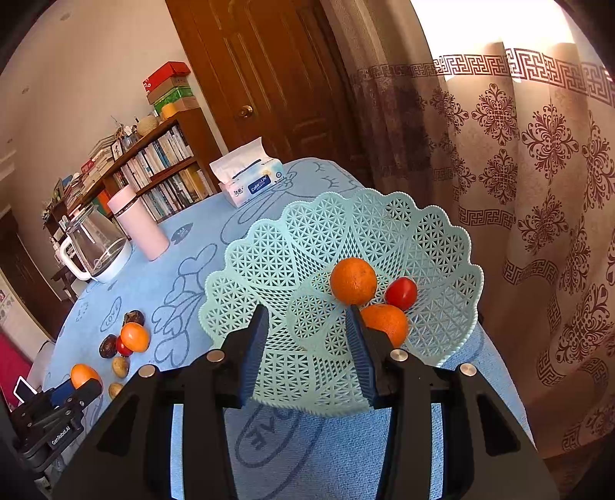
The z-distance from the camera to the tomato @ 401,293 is 165 mm.
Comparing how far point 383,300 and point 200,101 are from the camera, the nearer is point 383,300.
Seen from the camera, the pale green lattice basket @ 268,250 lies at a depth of 242 mm.
